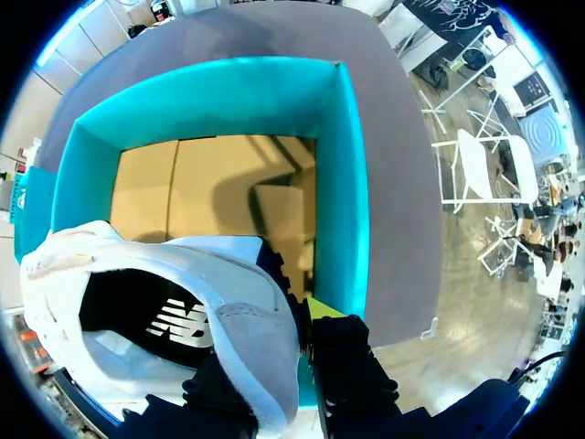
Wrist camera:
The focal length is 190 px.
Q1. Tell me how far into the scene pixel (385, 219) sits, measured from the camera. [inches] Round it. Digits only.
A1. 10

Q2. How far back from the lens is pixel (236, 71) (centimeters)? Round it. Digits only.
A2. 13

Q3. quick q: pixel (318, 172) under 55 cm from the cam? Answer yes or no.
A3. Yes.

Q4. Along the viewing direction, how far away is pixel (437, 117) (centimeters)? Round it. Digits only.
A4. 119

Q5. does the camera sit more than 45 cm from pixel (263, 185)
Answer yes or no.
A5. No.

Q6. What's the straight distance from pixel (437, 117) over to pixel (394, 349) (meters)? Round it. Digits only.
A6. 2.00

